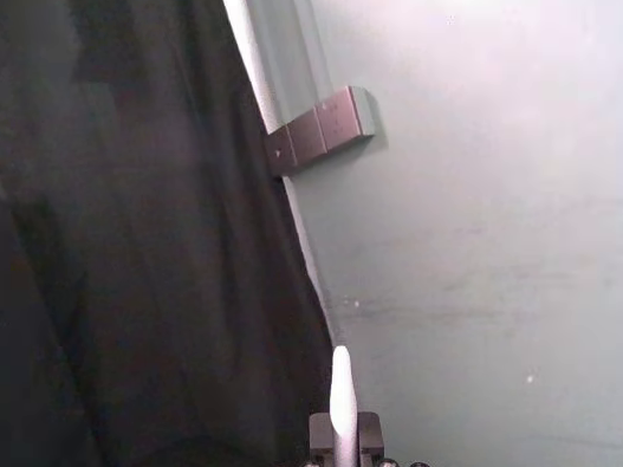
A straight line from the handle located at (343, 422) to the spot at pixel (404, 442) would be 34 in long.
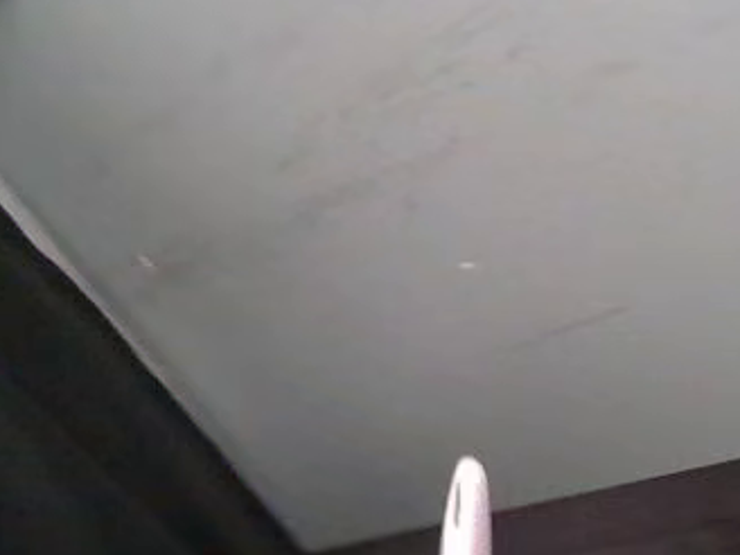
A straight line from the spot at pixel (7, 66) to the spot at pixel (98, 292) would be 10 in long.
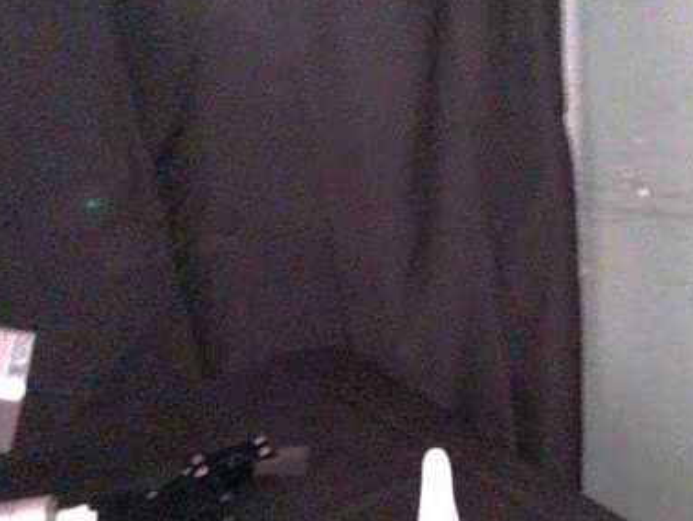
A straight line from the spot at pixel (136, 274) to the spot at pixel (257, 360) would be 7 in long.
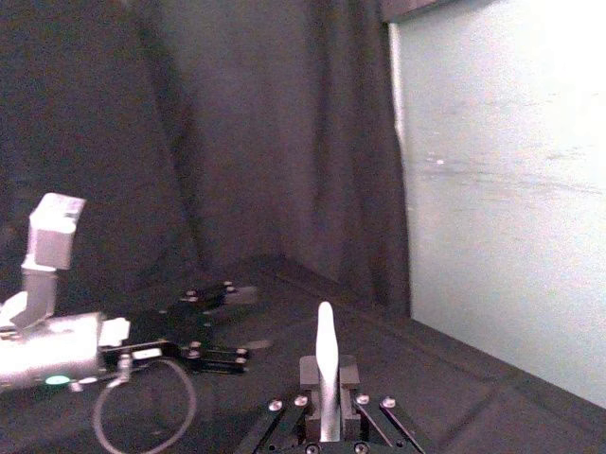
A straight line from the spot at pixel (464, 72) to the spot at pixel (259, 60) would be 15 in long.
